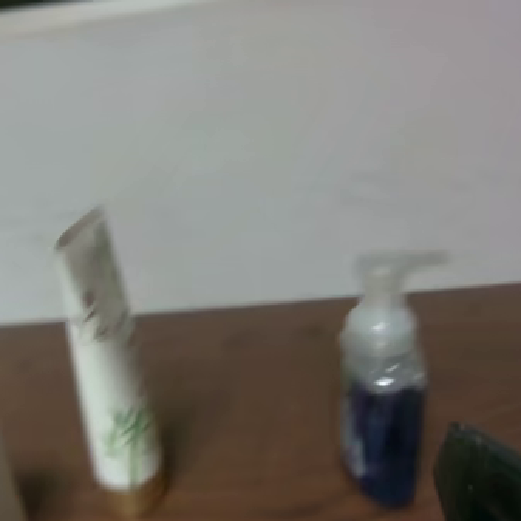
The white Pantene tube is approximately 4.0 cm in width.
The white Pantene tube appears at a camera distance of 32.9 cm.
